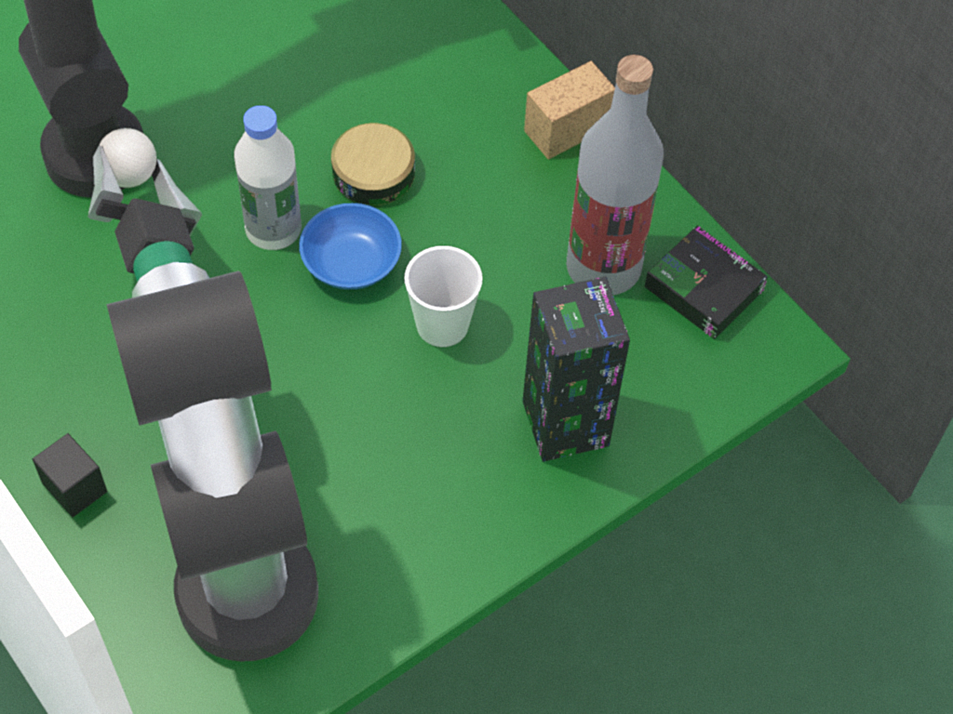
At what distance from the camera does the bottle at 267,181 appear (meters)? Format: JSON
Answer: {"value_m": 1.68}
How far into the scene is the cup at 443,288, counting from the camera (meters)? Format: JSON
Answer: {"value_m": 1.73}
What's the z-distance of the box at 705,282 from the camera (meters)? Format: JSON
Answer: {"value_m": 1.74}
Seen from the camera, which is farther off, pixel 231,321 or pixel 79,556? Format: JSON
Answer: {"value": "pixel 79,556"}
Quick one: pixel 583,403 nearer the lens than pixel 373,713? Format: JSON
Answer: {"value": true}
